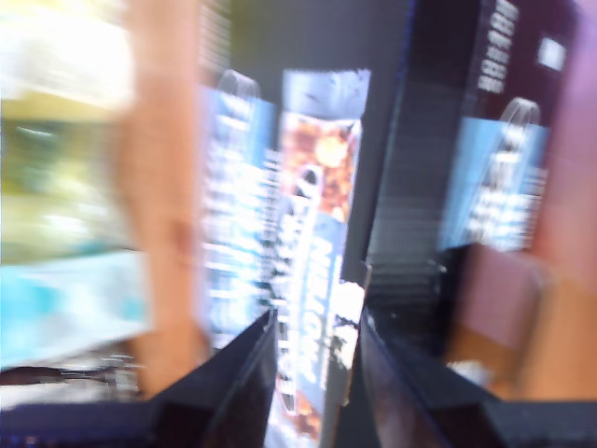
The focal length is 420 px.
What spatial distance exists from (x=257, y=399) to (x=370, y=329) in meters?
0.034

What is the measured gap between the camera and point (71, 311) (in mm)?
468

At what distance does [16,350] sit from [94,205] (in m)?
0.171

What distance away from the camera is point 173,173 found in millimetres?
409

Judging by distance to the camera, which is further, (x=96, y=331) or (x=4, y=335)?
(x=96, y=331)

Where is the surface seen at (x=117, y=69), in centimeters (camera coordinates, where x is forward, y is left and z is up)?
(45.0, 19.9, 16.9)

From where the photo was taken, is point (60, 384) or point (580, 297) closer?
point (580, 297)

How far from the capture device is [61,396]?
1.777 ft

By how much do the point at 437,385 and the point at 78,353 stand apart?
53.9 centimetres

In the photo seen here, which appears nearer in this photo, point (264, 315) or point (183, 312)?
point (264, 315)

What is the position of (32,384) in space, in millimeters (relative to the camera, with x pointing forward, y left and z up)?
(516, 333, -189)

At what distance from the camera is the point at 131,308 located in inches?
20.52

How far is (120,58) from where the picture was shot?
44.1cm

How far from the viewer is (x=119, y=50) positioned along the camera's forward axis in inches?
17.32

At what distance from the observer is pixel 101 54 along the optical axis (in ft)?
1.449

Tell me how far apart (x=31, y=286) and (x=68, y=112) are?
184mm

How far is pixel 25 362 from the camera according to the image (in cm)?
46.4
